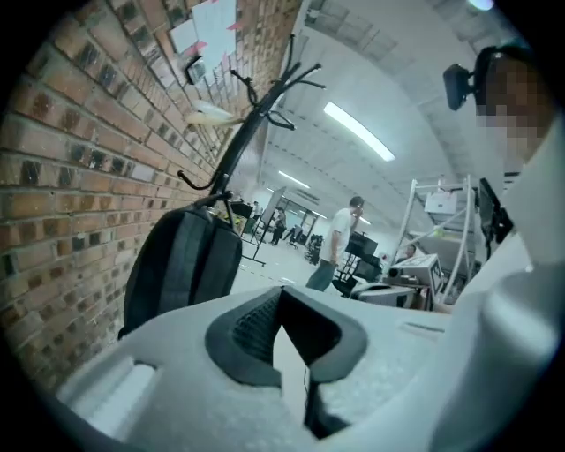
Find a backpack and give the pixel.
<182, 265>
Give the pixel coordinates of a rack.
<252, 124>
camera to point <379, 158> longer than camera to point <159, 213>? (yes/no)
Yes.
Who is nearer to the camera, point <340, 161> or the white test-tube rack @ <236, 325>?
Not found.
